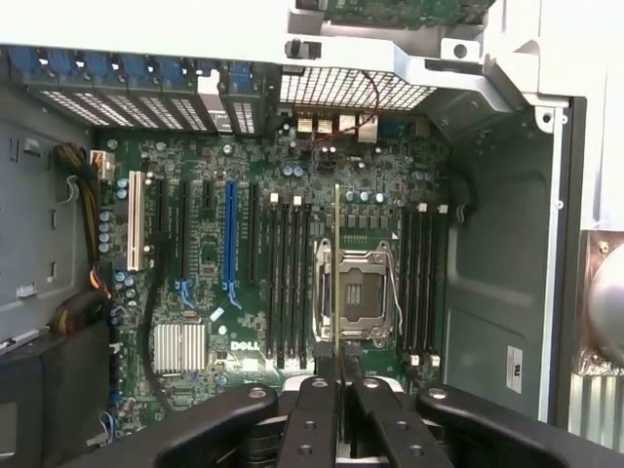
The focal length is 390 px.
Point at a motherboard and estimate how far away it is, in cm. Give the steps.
Pixel: (244, 214)
Opposite edges: (114, 283), (443, 263)
Span in pixels = sqrt((443 - 114)^2 + (283 - 263)^2) = 330 px
Actual span: about 30.4 cm
Distance = focal length * actual span / span in pixels = 390 * 30.4 / 330 = 35.9 cm
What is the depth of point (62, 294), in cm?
29.4
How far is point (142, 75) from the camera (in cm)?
22.9
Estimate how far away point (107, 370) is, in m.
0.318
